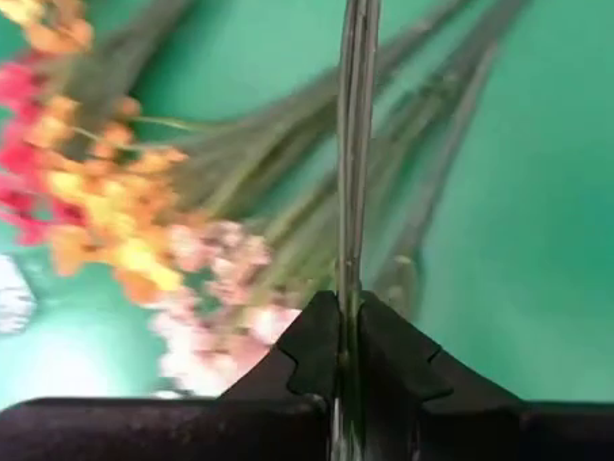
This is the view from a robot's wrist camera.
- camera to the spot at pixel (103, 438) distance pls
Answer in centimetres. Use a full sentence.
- The spot at pixel (103, 438) has a depth from the camera of 3.5 centimetres.
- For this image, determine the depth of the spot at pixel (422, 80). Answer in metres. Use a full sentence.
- From where the picture was taken, the spot at pixel (422, 80) is about 0.198 metres away.
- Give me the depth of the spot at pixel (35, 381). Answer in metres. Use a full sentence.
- The camera sees the spot at pixel (35, 381) at a depth of 0.362 metres.
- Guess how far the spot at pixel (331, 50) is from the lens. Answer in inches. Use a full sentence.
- The z-distance from the camera to the spot at pixel (331, 50) is 8.5 inches.
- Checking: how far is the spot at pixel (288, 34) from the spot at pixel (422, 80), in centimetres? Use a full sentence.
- The real-world distance between the spot at pixel (288, 34) and the spot at pixel (422, 80) is approximately 7.5 centimetres.
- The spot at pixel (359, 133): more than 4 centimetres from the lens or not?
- yes
